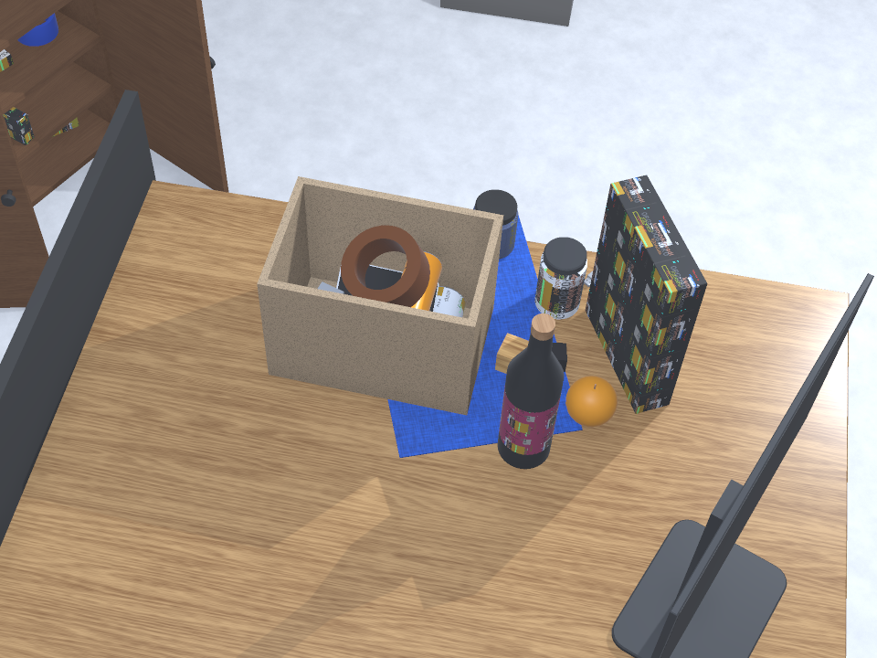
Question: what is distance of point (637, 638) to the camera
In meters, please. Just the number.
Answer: 1.76

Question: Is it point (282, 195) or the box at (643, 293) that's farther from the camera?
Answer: point (282, 195)

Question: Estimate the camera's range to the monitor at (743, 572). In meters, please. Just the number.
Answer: 1.82

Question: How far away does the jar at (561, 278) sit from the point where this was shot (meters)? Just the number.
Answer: 1.98

